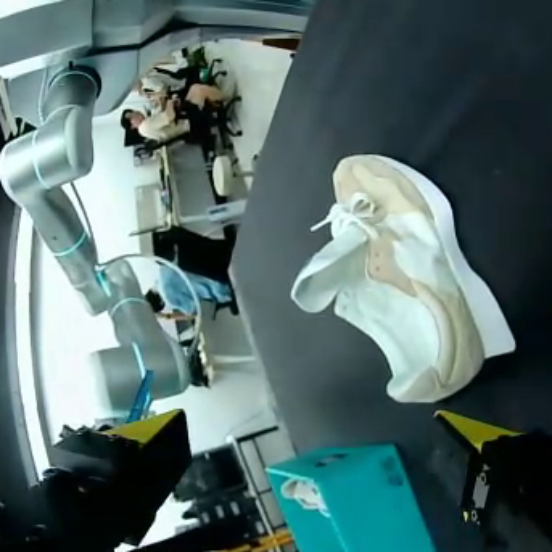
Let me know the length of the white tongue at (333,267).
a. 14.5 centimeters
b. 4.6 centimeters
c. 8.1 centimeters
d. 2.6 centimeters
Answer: c.
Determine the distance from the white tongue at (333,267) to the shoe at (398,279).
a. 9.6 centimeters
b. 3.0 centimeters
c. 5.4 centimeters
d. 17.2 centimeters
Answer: c.
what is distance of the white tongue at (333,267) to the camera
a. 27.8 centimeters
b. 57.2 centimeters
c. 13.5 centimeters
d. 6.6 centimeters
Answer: a.
